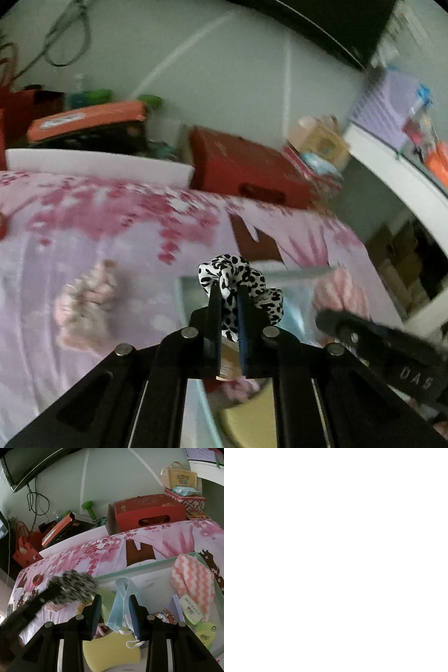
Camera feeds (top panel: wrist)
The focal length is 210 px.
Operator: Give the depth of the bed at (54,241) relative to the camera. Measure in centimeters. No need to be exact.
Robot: 20 centimeters
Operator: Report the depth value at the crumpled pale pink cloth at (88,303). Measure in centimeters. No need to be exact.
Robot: 15 centimeters
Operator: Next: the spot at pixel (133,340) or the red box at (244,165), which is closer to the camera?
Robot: the spot at pixel (133,340)
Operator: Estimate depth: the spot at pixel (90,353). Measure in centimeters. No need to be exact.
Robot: 14 centimeters
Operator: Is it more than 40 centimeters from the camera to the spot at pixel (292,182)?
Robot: yes
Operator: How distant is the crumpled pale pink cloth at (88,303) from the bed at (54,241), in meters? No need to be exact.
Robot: 0.11 meters
